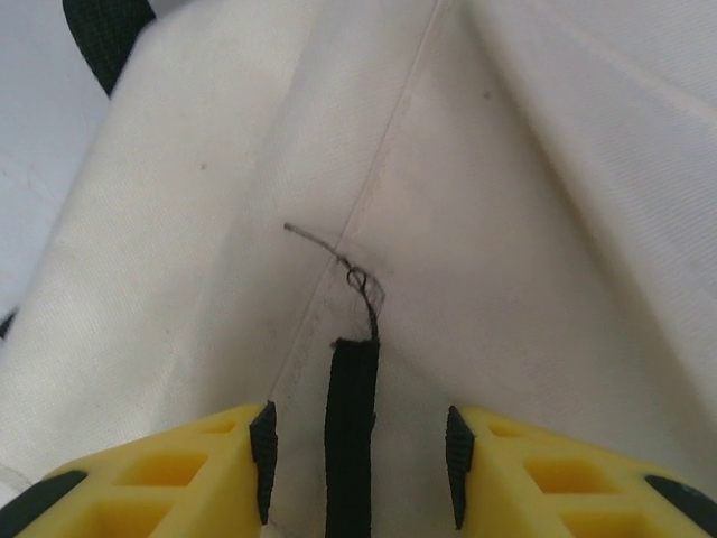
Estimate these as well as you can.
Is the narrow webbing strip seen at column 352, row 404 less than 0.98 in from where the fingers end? yes
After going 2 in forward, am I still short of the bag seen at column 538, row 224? no
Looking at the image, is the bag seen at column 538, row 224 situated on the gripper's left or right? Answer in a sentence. It's right for the bag seen at column 538, row 224.
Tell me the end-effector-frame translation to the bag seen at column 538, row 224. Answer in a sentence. The gripper should go 1.7 in right, 1.3 in up and 1.4 in forward.
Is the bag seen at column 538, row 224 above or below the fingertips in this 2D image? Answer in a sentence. The bag seen at column 538, row 224 appears above the fingertips in the 2D image.
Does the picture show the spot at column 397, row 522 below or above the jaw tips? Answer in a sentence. The spot at column 397, row 522 appears below the jaw tips in the picture.
